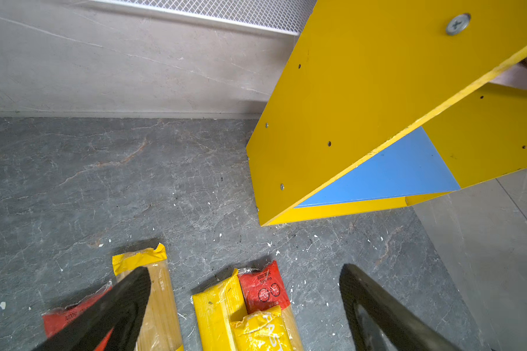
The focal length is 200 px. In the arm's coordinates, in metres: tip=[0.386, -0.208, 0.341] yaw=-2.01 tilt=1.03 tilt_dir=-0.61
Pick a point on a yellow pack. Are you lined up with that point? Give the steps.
Yellow pack: at (261, 333)
Spot straight below the gripper: (197, 290)
Gap right in the image ~ 0.104 m
Gap up in the image ~ -0.057 m
Image right, in the arm's axes = (cos(yaw), sin(yaw)) = (cos(-2.01), sin(-2.01)) = (-0.425, -0.905)
Image up, in the arm's axes = (-sin(yaw), cos(yaw)) = (0.905, -0.425)
Move = gap right * image right + gap up * image up = 0.104 * (-0.425, -0.905) + (-0.057) * (0.905, -0.425) = (-0.096, -0.070) m
Goal = tip + move = (0.386, -0.208) + (-0.096, -0.070) = (0.290, -0.278) m
Distance to move = sqrt((-0.096)**2 + (-0.070)**2) = 0.119 m
Lined up (within 0.02 m)? 0.119 >= 0.02, so no
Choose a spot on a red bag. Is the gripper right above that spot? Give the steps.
Red bag: at (58, 317)
Spot straight below the gripper: (197, 290)
Gap right in the image ~ -0.192 m
Gap up in the image ~ -0.029 m
Image right, in the arm's axes = (cos(yaw), sin(yaw)) = (cos(-2.01), sin(-2.01)) = (-0.425, -0.905)
Image up, in the arm's axes = (-sin(yaw), cos(yaw)) = (0.905, -0.425)
Move = gap right * image right + gap up * image up = -0.192 * (-0.425, -0.905) + (-0.029) * (0.905, -0.425) = (0.055, 0.186) m
Goal = tip + move = (0.386, -0.208) + (0.055, 0.186) = (0.441, -0.022) m
Distance to move = sqrt(0.055**2 + 0.186**2) = 0.194 m
Lined up (within 0.02 m)? 0.194 >= 0.02, so no
